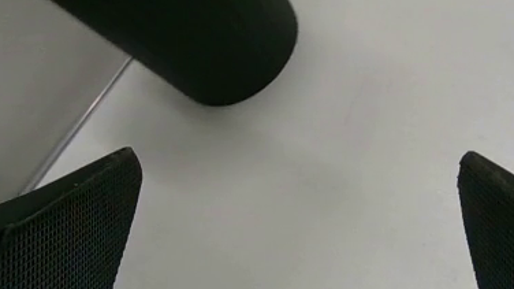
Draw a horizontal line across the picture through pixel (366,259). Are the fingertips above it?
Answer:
Yes.
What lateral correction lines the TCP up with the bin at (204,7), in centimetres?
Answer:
Left 11.2 cm.
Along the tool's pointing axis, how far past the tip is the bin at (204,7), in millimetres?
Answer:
About 331 mm.
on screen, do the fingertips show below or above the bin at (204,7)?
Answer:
Below.
